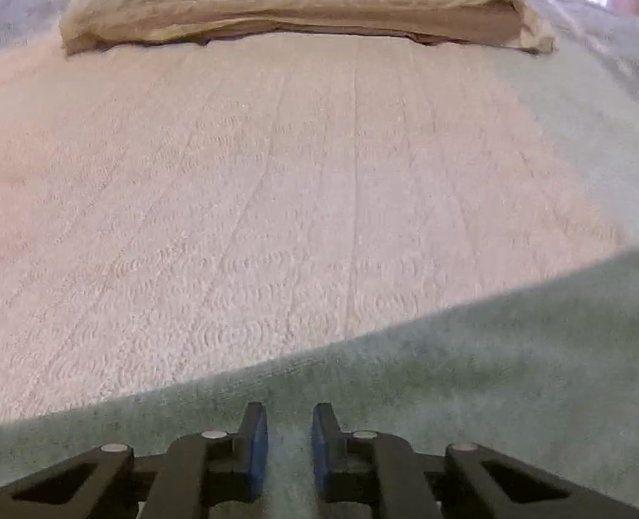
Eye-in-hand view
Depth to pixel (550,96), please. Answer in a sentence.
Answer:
Looking through the camera, pixel (550,96) is about 0.452 meters away.
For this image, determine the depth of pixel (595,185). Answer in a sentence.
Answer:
Pixel (595,185) sits 0.317 meters from the camera.
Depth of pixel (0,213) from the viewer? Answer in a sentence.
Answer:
The estimated depth of pixel (0,213) from the camera is 0.313 meters.
